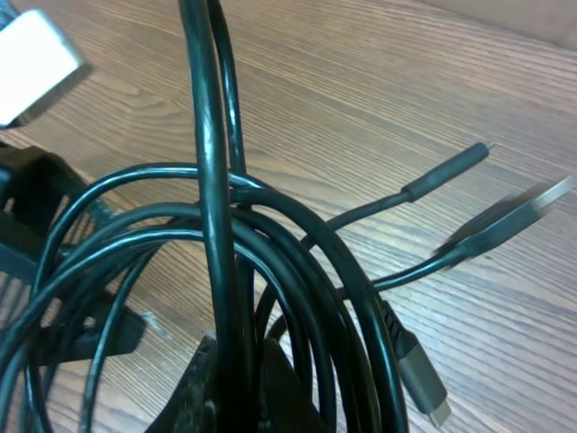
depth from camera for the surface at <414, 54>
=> 44.9 cm
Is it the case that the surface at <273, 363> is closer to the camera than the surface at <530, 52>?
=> yep
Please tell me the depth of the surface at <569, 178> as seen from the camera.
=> 39.2 cm
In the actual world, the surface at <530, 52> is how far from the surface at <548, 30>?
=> 2.5 cm
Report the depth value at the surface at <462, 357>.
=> 35.1 cm
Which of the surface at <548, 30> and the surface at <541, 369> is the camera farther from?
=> the surface at <548, 30>
